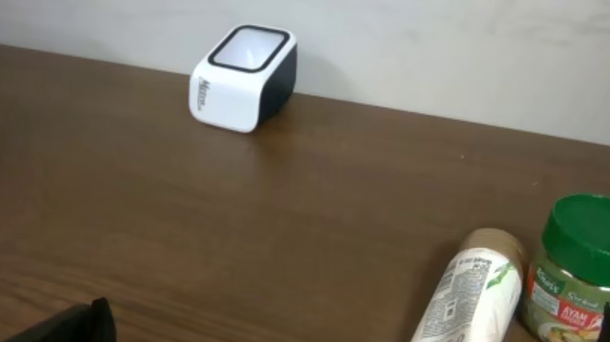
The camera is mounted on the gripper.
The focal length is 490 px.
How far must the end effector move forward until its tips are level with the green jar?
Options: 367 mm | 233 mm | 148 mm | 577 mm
148 mm

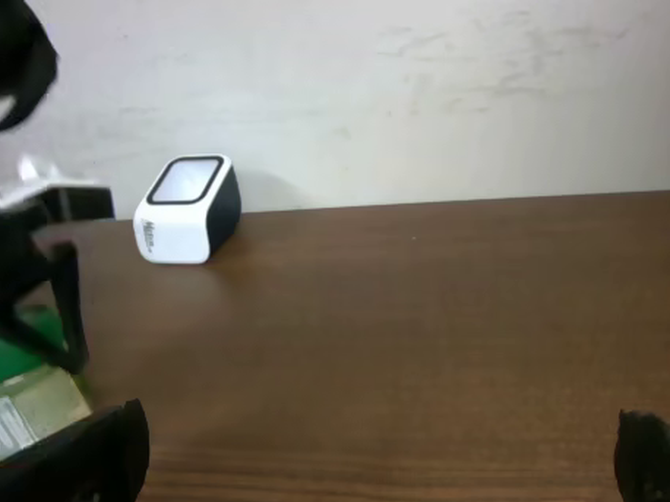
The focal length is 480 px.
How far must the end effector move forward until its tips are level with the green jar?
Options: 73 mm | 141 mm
141 mm

